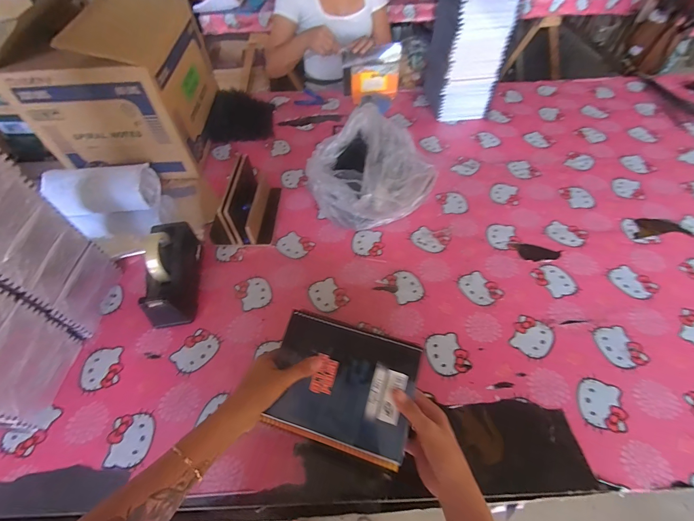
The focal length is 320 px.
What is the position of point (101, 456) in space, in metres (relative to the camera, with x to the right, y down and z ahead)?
(-0.397, 0.317, 0.522)

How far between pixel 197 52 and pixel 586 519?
6.660 feet

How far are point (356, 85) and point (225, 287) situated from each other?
86.2cm

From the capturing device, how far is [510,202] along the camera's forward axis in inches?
32.99

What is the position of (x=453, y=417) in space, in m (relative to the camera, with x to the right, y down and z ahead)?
(0.176, 0.260, 0.535)

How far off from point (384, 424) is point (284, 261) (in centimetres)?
42.8

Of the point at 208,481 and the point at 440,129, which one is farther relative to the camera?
the point at 440,129

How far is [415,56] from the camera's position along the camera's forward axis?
7.293ft

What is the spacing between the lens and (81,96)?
73.8 cm

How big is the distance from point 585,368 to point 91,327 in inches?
37.01

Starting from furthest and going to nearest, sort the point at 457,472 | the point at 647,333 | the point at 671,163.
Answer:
the point at 671,163, the point at 647,333, the point at 457,472

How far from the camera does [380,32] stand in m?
1.29

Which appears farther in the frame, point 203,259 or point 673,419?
point 203,259

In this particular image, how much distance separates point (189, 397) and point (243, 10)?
7.187ft

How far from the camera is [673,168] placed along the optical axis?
0.91m

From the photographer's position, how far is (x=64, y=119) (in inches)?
30.48

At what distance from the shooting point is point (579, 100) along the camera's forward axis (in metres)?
1.14

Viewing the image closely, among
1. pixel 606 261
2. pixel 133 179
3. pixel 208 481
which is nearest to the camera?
pixel 208 481

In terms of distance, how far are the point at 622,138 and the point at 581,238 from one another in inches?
20.13

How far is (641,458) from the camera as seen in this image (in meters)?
0.50

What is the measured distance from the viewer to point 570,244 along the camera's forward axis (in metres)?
0.75

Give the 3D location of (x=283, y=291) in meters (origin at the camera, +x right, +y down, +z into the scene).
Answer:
(-0.136, 0.066, 0.687)

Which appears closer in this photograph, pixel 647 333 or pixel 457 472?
pixel 457 472
